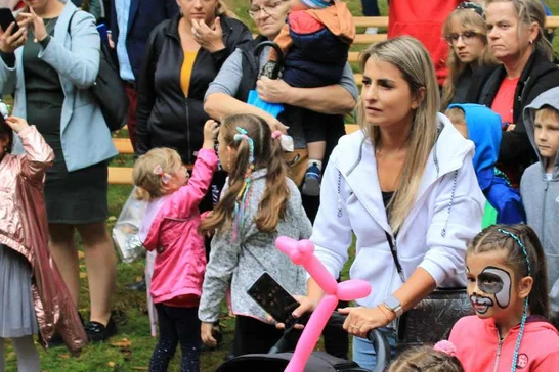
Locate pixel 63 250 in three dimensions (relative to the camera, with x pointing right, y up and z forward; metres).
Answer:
(-1.36, -0.41, 8.30)

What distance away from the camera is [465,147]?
4.90 meters

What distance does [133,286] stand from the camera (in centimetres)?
905

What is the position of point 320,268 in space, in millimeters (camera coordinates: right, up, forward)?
(135, -269, 4231)

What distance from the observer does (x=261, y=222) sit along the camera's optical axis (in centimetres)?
643

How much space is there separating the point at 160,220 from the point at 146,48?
1392 millimetres

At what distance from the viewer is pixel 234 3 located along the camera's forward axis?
17.3 metres

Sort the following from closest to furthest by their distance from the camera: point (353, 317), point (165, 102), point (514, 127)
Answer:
point (353, 317) → point (514, 127) → point (165, 102)

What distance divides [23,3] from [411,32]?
2487mm

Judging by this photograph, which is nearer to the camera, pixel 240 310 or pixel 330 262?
pixel 330 262

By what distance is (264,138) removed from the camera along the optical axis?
6.36m

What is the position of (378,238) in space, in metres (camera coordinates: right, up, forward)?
(0.38, -0.20, 4.96)

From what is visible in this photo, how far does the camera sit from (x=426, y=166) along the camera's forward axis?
192 inches

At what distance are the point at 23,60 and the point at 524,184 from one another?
3316 millimetres

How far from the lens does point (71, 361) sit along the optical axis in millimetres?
7897

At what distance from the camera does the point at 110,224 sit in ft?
33.8

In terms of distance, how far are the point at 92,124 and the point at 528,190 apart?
309 cm

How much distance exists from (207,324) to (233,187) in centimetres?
74

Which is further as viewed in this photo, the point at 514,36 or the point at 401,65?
the point at 514,36

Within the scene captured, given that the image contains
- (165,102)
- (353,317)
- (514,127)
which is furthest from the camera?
(165,102)

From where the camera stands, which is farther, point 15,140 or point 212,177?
point 15,140

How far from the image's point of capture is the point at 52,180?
7949mm

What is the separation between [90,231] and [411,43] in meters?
3.77
